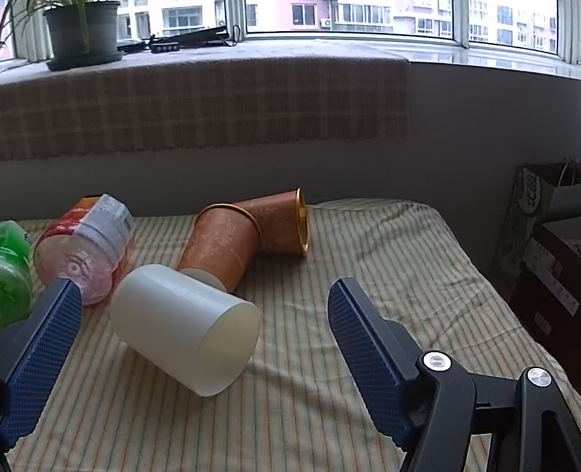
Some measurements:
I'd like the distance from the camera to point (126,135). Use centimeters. Approximately 52.8 centimeters.
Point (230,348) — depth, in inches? It's about 10.1 inches away.
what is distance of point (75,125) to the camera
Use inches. Its depth is about 19.9 inches.
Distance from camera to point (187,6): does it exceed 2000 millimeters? No
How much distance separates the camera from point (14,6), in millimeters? About 863 millimeters from the camera.
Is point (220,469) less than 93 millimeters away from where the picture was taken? No
